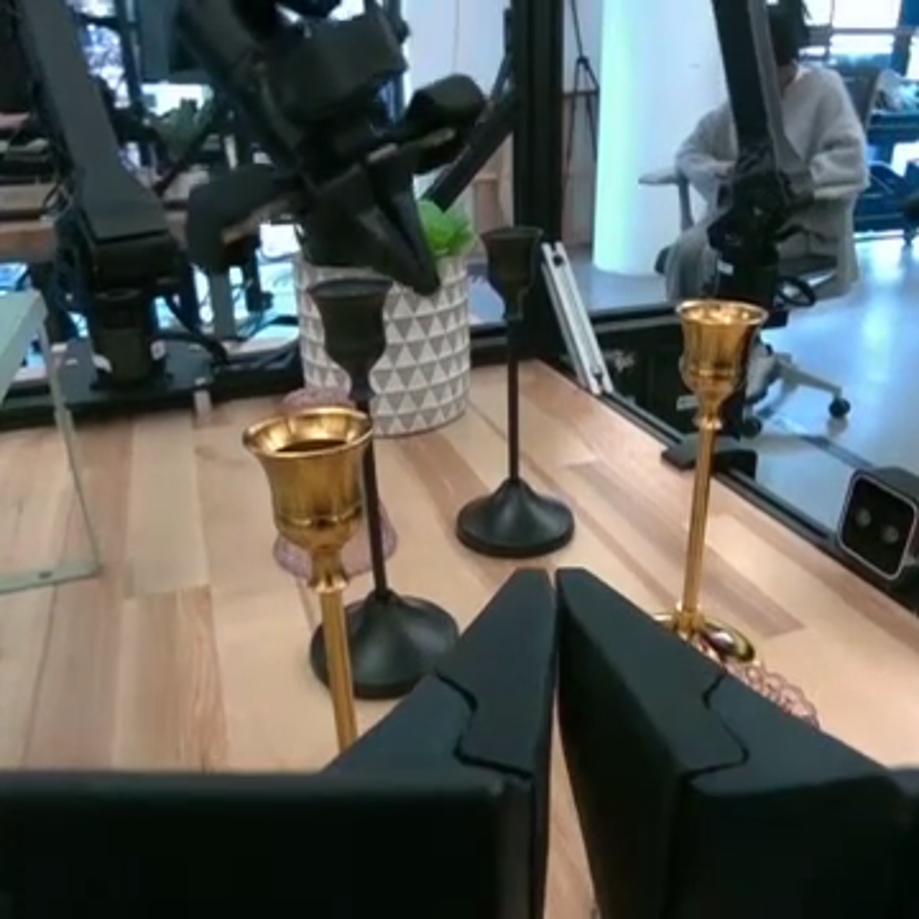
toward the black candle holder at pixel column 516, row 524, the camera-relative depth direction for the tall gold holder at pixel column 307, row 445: farther
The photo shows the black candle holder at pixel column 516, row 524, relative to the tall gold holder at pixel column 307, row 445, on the right.
